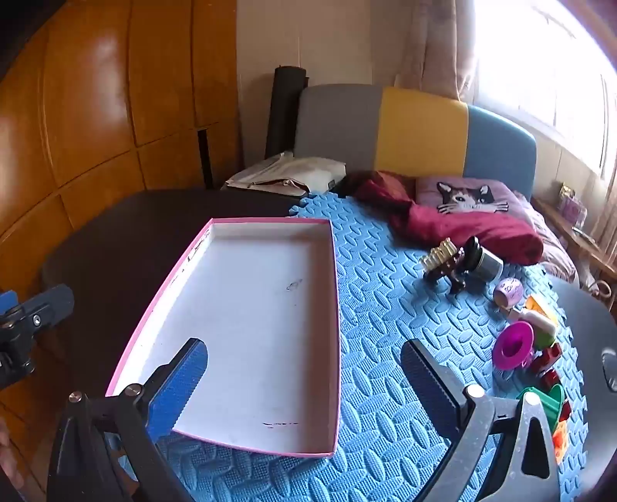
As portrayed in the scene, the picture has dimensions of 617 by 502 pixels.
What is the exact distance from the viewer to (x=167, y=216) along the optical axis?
0.479m

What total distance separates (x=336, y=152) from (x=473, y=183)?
57.8 centimetres

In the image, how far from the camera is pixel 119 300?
26.8 cm

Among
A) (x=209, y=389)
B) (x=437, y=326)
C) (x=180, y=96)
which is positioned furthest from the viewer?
(x=180, y=96)

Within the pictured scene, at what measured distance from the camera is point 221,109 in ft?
3.494

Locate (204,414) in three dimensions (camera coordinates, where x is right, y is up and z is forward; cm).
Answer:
(-8.1, -11.9, 15.4)

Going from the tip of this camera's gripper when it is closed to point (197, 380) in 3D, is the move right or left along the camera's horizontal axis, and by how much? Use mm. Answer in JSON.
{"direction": "left", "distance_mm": 51}

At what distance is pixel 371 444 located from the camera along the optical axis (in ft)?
0.458

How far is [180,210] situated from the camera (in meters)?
0.499

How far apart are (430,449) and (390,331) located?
12.8 centimetres

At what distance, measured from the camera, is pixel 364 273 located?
296 mm

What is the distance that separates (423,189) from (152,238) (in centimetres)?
83.8

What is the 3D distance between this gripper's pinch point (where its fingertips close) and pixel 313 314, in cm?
11.2

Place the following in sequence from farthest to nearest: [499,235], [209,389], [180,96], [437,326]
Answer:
1. [180,96]
2. [499,235]
3. [437,326]
4. [209,389]

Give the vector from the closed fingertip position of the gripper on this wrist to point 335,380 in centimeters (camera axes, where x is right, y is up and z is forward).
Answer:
(2.3, -4.8, 3.5)

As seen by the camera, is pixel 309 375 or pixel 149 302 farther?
pixel 149 302

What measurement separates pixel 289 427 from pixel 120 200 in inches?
35.76

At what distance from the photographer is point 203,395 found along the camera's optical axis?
168 millimetres

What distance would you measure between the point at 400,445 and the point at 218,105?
1497mm

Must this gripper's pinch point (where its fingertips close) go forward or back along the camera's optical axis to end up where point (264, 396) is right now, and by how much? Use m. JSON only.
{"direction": "forward", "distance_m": 0.043}

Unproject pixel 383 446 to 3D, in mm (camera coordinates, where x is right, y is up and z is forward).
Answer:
(62, -137, 137)

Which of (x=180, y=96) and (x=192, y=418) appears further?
(x=180, y=96)

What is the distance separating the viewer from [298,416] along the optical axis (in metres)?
0.159

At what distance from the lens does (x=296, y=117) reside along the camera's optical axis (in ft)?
3.220

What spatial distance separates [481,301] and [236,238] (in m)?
0.372

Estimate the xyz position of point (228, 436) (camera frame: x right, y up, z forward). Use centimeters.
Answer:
(-5.7, -12.9, 14.2)
